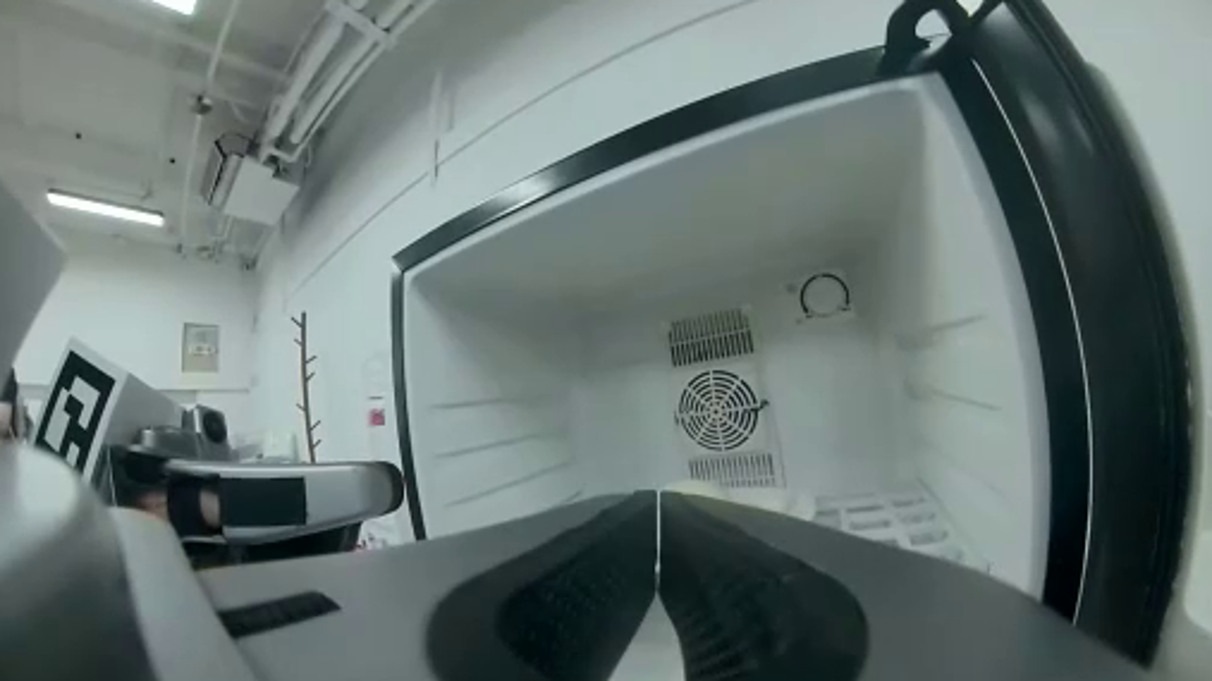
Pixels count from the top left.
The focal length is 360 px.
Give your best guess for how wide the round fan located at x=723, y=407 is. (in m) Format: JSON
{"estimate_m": 0.08}

